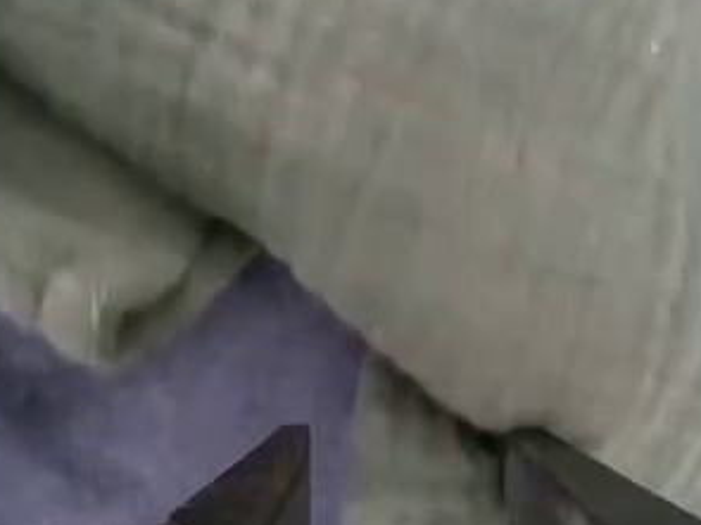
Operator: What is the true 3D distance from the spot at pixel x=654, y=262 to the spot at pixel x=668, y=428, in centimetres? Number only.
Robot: 2.4
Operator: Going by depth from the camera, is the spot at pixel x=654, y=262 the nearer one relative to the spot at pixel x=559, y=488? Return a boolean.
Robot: false
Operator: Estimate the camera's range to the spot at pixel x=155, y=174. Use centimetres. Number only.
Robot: 10.1
